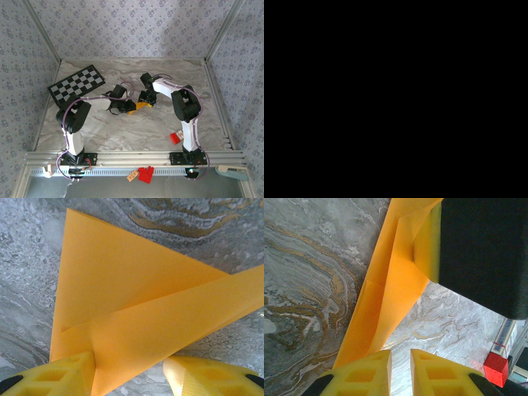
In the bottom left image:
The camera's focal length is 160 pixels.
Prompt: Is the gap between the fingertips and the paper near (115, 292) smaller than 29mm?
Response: Nope.

